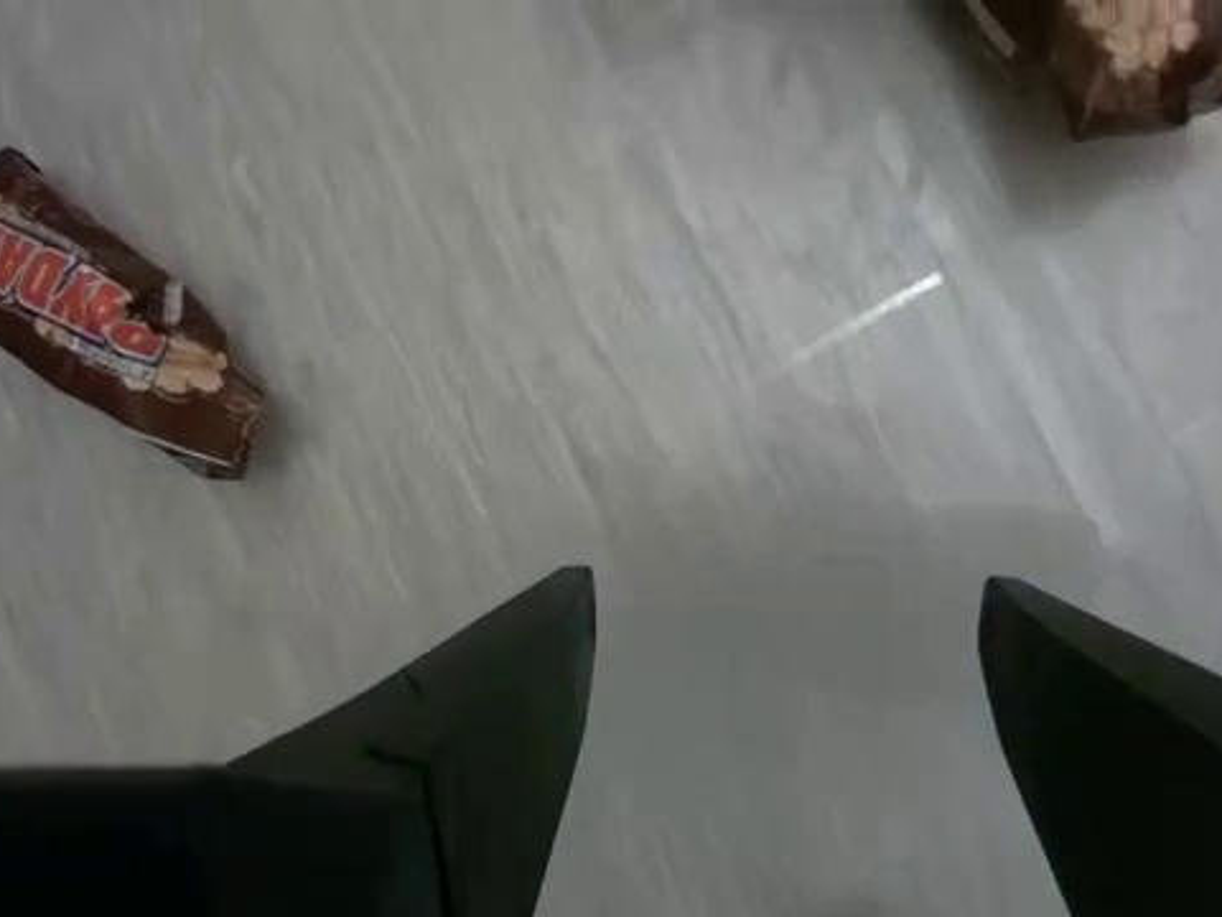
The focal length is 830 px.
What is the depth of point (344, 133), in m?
0.19
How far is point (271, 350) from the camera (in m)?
0.19
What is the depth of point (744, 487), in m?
0.18
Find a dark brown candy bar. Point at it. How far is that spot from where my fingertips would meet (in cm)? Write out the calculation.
Where the fingertips would meet: at (798, 603), depth ≈ 10.9 cm
Dark brown candy bar: at (44, 281), depth ≈ 17.0 cm
Ahead = object depth − fingertip depth = 17.0 − 10.9 = 6.1 cm
Right of the fingertips ≈ -15.1 cm
Down from the fingertips ≈ -5.6 cm
Total distance = √(ahead² + right² + down²) = √(6.1² + (-15.1)² + (-5.6)²) = 17.2 cm
